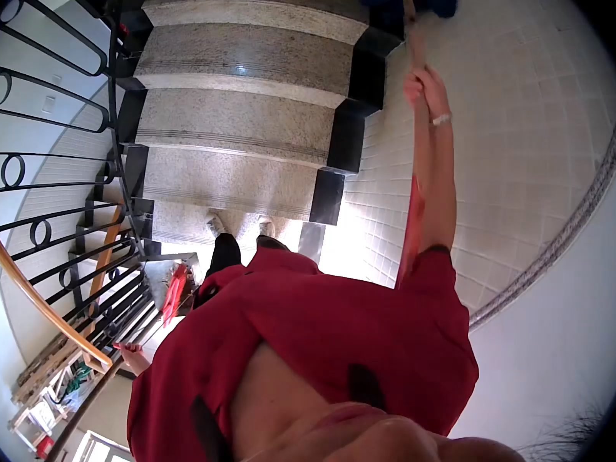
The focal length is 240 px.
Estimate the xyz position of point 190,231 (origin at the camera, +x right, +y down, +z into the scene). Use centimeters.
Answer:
(-67.6, 0.4, 124.6)

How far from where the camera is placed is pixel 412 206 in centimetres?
31.9

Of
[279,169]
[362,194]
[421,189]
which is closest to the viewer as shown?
[421,189]

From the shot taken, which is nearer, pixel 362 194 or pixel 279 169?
pixel 362 194

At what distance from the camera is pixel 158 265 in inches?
38.75

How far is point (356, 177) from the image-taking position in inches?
41.54

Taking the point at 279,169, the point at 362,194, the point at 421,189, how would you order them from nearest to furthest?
the point at 421,189
the point at 362,194
the point at 279,169

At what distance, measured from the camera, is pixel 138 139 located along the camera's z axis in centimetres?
80.6

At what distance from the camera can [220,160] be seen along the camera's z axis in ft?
3.486

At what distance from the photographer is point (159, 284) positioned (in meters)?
1.028

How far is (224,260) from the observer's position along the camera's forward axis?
897 millimetres

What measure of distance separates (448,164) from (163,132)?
1044mm

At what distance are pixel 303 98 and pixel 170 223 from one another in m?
1.004

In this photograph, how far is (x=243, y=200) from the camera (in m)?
1.122

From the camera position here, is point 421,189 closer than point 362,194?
Yes

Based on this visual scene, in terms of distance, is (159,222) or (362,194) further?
(159,222)

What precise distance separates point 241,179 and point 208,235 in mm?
396

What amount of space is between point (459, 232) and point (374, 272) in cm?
39.1

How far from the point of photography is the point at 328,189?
1.174 meters

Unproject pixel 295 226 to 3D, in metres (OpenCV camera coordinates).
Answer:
(-0.072, -0.029, 1.393)

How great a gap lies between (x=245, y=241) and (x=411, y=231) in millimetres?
1109

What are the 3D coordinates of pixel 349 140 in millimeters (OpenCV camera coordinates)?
(180, -378, 934)

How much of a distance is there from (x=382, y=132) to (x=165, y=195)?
1060 millimetres
